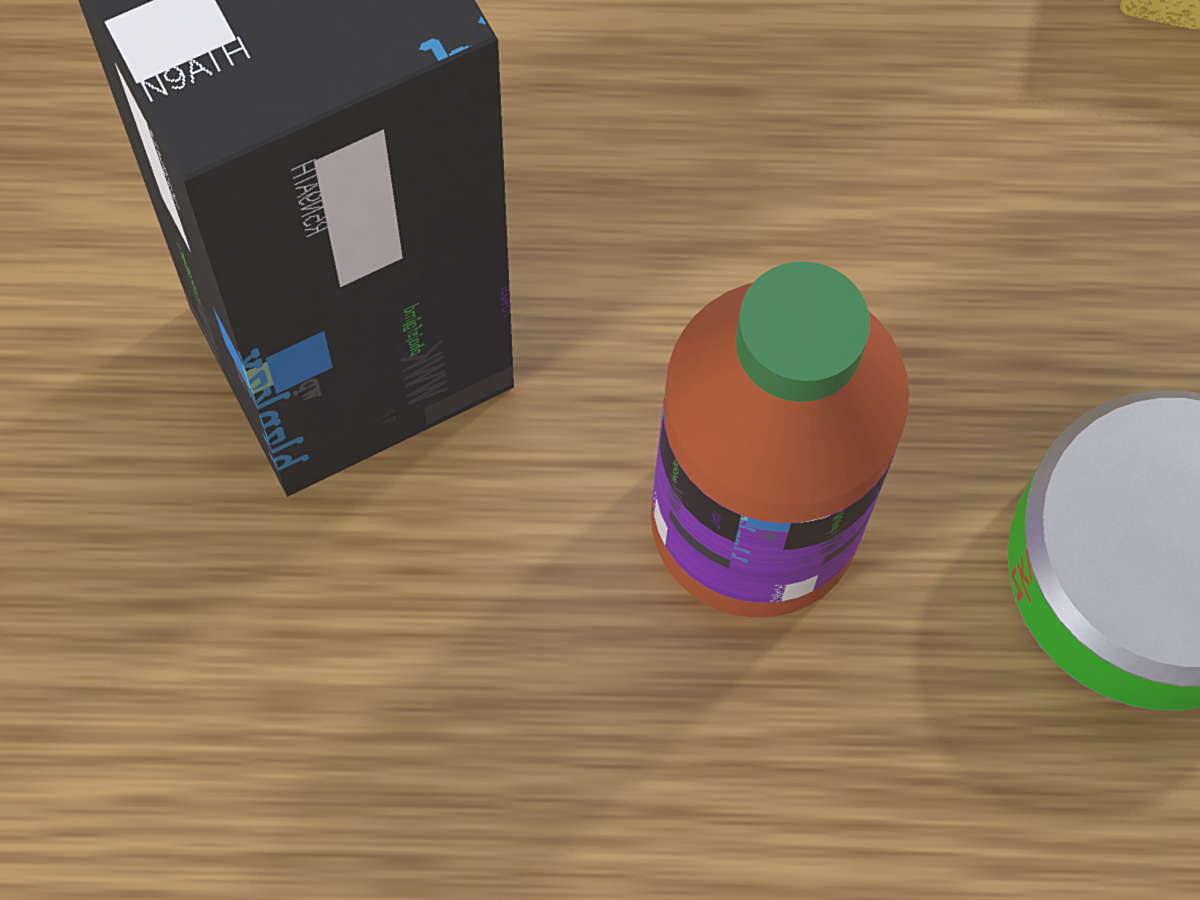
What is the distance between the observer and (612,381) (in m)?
0.676

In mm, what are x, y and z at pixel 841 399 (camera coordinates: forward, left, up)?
(546, -57, 12)

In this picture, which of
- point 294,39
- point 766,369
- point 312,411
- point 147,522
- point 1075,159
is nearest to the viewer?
point 294,39

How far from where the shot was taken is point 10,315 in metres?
0.680

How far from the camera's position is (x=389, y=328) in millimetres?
593

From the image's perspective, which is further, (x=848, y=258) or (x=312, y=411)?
(x=848, y=258)

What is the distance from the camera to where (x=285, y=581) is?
25.69 inches

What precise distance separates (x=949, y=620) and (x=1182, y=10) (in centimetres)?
20.8

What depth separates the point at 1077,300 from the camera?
27.06 inches

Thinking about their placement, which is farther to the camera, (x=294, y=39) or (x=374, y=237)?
(x=374, y=237)

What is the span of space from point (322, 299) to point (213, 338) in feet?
0.295

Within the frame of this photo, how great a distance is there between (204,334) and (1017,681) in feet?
0.830

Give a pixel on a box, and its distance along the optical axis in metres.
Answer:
[326,207], 0.518 metres

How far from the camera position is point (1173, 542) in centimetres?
62.4

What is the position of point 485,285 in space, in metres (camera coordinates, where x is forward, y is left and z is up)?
(0.599, 0.030, 0.043)

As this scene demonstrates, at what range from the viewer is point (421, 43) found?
489mm

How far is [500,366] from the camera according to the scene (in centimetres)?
65.4

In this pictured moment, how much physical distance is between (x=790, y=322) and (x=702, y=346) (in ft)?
0.118
